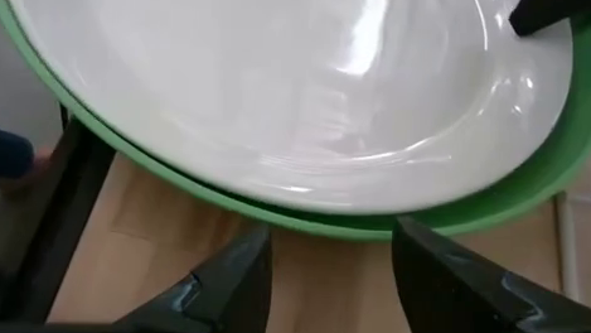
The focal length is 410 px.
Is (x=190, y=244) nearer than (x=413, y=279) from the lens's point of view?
No

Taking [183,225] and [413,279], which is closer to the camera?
[413,279]

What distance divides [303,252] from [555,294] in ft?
0.266

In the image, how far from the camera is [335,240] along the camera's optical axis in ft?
0.463

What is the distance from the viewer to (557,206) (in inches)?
6.83

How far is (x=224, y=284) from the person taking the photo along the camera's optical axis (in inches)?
2.73

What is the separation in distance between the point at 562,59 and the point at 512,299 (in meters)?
0.137

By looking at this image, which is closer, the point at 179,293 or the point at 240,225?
the point at 179,293

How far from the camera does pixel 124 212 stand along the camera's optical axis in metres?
0.128

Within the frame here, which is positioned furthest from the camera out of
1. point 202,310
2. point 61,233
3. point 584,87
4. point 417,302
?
point 584,87

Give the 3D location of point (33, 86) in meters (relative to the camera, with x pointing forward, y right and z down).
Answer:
(0.902, -0.589, -0.179)

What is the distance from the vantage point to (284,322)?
12.5 cm

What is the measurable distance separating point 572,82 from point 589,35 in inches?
0.94

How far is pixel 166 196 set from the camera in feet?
0.440

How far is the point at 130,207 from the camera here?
12.9cm

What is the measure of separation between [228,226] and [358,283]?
47mm

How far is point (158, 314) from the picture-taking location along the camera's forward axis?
5.9 centimetres

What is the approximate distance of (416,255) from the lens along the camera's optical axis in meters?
0.088

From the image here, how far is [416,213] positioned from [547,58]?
9.3cm

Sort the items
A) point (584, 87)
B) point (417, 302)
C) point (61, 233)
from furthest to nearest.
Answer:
point (584, 87) → point (61, 233) → point (417, 302)

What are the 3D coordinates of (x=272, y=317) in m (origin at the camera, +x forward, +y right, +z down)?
(0.125, -0.007, 0.047)

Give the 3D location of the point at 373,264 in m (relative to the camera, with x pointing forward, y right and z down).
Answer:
(0.141, 0.027, 0.034)

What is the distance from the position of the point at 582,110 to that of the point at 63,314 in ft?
0.619
